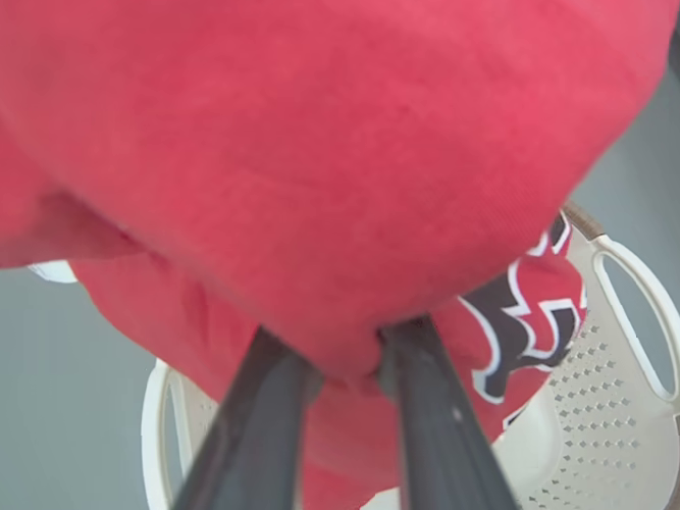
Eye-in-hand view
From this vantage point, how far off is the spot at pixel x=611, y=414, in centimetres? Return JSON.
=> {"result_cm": 32.8}
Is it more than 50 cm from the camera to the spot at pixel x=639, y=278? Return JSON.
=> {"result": false}
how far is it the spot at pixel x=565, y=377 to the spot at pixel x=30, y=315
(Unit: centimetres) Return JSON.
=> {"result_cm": 45.2}
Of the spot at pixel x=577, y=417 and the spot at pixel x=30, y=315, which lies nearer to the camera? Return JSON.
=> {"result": "spot at pixel x=577, y=417"}
